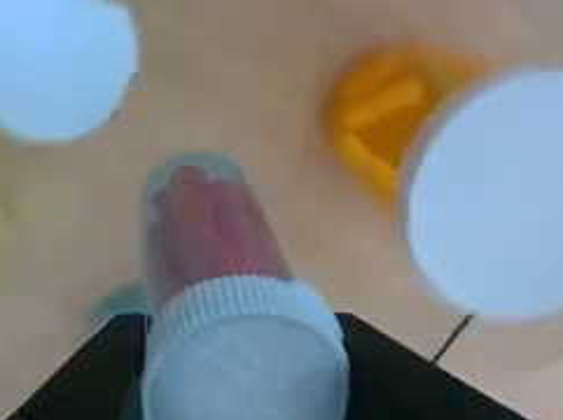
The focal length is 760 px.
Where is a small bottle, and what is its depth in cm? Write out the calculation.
Pixel: (248, 367)
Edge pixels: (153, 320), (335, 320)
Size in pixels = 335 - 153 = 182 px
Physical size ≈ 2.2 cm
Depth = focal length · physical size / size in pixels = 760 · 2.2 / 182 = 9.2 cm
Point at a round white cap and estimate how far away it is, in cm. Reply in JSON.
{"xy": [52, 36], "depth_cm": 11.7}
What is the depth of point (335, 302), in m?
0.207
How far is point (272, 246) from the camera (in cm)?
11.0
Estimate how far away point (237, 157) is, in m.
0.190
